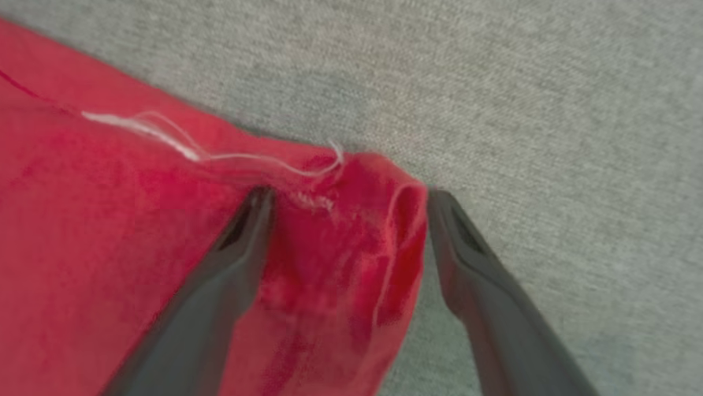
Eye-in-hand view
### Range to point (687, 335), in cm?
11.2 centimetres.

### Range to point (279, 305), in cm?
10.1 centimetres.

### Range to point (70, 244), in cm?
9.3 centimetres.

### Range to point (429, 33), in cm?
9.0 centimetres.

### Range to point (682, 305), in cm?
11.0 centimetres.

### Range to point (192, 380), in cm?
6.3 centimetres.

